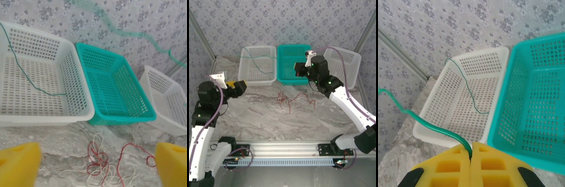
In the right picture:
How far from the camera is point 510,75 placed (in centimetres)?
42.4

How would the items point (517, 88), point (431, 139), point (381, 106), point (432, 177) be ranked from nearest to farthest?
point (432, 177) → point (431, 139) → point (517, 88) → point (381, 106)

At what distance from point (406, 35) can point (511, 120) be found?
0.566 m

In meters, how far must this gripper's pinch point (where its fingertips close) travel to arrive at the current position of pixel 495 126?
0.263

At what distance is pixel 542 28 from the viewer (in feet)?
1.432

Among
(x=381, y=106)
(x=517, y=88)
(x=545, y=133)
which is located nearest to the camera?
(x=545, y=133)

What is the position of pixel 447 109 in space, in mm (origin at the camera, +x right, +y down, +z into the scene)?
(-92, 62, 579)

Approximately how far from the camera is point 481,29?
0.507 m

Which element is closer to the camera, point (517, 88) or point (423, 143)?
point (517, 88)

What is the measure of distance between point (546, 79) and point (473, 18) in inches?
11.75

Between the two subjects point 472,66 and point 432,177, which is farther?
point 472,66

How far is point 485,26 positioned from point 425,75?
50.7 cm

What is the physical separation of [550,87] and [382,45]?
2.373 feet

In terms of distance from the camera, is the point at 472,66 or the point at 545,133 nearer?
the point at 545,133

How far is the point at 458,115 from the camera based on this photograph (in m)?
0.558

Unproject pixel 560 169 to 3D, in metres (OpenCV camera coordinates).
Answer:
(0.143, 0.123, 0.245)

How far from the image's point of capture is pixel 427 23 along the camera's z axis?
0.559 m

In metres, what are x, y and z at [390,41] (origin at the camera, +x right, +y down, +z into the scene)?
(-0.387, -0.246, 0.707)

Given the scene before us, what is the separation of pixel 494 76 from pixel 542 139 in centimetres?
28.6

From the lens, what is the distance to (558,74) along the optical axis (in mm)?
462

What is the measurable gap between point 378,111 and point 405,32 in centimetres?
37.5

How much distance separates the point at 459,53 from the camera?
25.17 inches

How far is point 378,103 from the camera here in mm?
683

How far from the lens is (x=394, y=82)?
748mm

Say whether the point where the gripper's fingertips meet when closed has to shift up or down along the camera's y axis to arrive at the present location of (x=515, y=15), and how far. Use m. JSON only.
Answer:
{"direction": "up", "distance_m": 0.258}

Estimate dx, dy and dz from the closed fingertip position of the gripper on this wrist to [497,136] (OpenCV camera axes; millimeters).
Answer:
(58, 62, 251)

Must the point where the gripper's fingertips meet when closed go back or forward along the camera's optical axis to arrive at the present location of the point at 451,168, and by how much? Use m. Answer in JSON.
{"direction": "back", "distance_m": 0.021}
